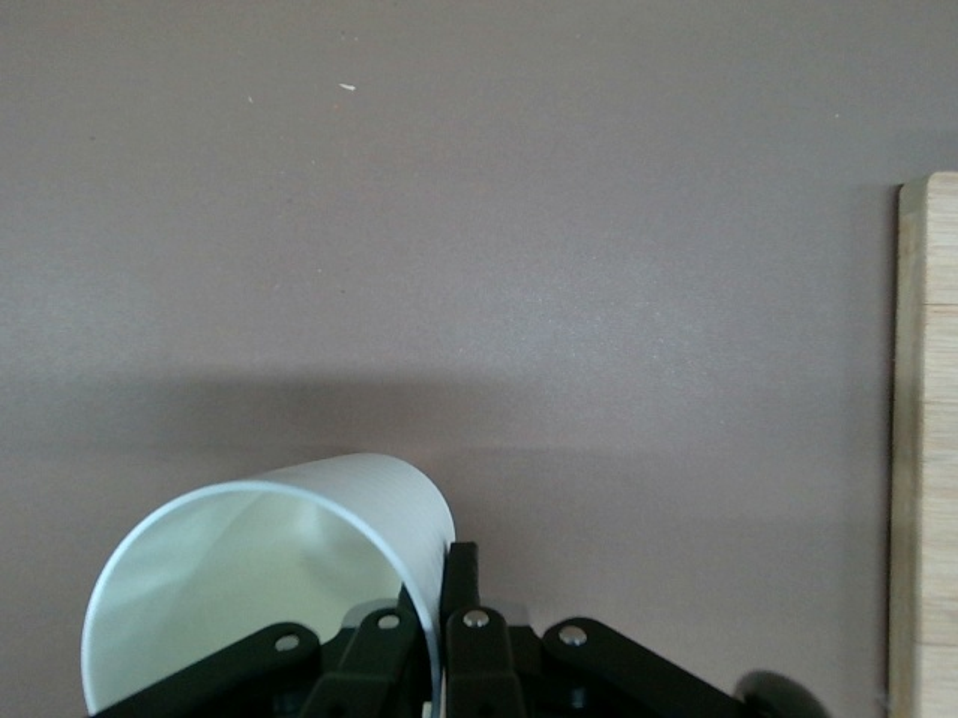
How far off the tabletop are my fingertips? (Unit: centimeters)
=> 6.5
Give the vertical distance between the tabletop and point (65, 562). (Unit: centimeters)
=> 0.0
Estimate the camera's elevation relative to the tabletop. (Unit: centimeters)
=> 23.0
